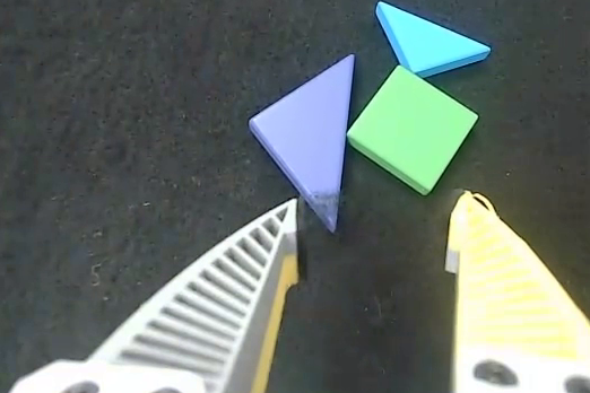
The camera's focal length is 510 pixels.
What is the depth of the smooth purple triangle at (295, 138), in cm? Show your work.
Actual size ≈ 3.2 cm
Edges: (253, 134), (345, 143)
Apparent size = √((345 - 253)² + (143 - 134)²) = 92 px
Distance = focal length · actual size / apparent size = 510 · 3.2 / 92 = 17.7 cm
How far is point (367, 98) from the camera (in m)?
0.193
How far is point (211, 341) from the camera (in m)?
0.085
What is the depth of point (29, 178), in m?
0.173
